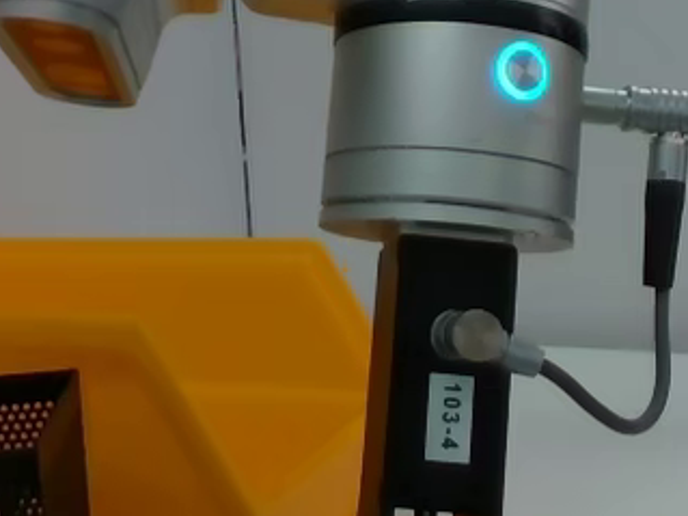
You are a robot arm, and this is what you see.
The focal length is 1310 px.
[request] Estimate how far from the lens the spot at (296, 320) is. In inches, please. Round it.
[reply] 20 in
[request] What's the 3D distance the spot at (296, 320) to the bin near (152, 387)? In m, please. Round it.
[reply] 0.13 m
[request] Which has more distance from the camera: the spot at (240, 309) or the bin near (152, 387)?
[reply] the spot at (240, 309)
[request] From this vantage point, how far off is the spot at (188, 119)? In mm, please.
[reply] 831 mm
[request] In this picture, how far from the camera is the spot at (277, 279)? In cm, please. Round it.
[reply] 52 cm
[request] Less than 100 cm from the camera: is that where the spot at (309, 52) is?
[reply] yes
